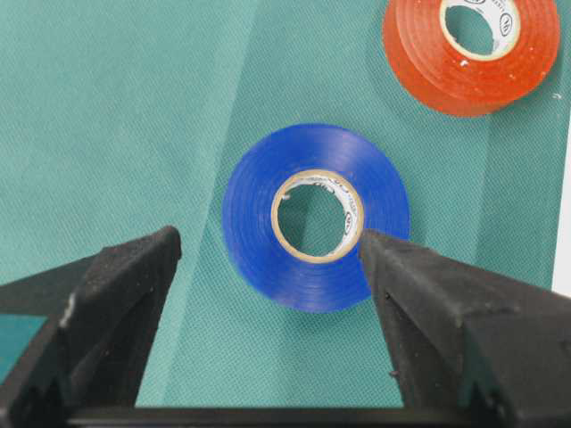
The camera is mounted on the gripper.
> Work out how far the spot at pixel (523, 71) is from the camera's viewpoint. A rough figure will do.
Roughly 25 cm.
> Work out how far the spot at pixel (384, 394) is from the camera's viewpoint. A rough figure will do.
Roughly 24 cm.
> Work out how far the spot at pixel (17, 54) is from the camera's viewpoint. A rough figure will do.
Roughly 24 cm.
> Work out how far the spot at pixel (260, 396) is from the camera's viewpoint. A rough figure will do.
Roughly 23 cm.
> Work out how far the spot at pixel (490, 209) is from the camera's viewpoint. A rough figure will do.
Roughly 26 cm.
> Work out how far the spot at pixel (401, 267) is from the camera's viewpoint. A rough figure will do.
Roughly 12 cm.
> What's the camera depth reading for the spot at pixel (490, 347)? A rough figure will do.
Roughly 8 cm from the viewpoint.
